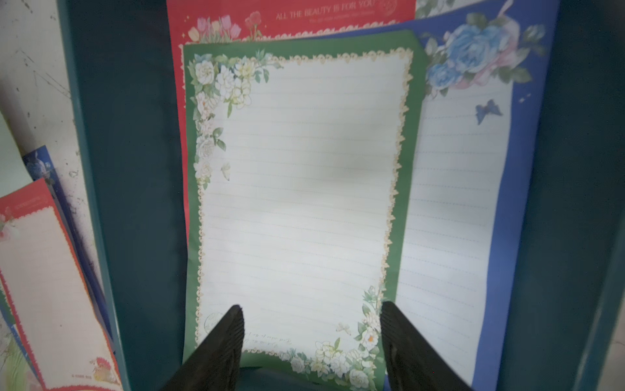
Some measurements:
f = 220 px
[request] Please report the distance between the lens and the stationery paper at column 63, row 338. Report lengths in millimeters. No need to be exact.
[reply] 275 millimetres
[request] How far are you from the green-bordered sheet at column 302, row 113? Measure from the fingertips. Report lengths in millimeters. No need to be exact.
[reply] 116 millimetres
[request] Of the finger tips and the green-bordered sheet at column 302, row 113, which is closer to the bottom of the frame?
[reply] the finger tips
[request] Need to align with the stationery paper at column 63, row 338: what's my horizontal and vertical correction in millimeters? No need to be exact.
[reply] left: 310 millimetres, then down: 190 millimetres
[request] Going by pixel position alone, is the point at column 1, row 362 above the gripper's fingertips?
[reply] no
